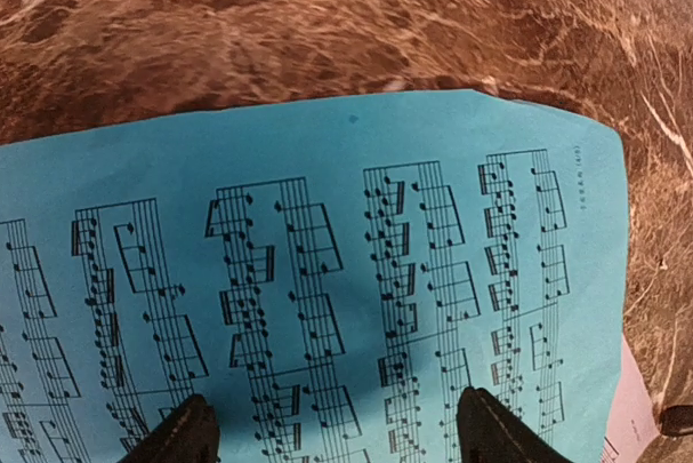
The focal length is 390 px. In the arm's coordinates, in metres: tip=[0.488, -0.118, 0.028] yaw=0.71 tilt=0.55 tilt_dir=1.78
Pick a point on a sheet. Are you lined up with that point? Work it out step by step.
Sheet: at (316, 250)
Where the gripper would land: (329, 399)
Offset right in the picture ≈ -0.003 m
Offset up in the picture ≈ 0.043 m
Picture right, in the arm's axes = (cos(yaw), sin(yaw)) = (cos(0.71), sin(0.71)) = (0.758, 0.652)
Picture up, in the arm's axes = (-sin(yaw), cos(yaw)) = (-0.652, 0.758)
Move = offset right * picture right + offset up * picture up = -0.003 * (0.758, 0.652) + 0.043 * (-0.652, 0.758) = (-0.030, 0.031) m
New position = tip + move = (0.488, -0.118) + (-0.030, 0.031) = (0.458, -0.087) m
Distance to move = sqrt((-0.030)^2 + 0.031^2) = 0.043 m
Lined up (within 0.02 m)? 0.043 >= 0.02, so no
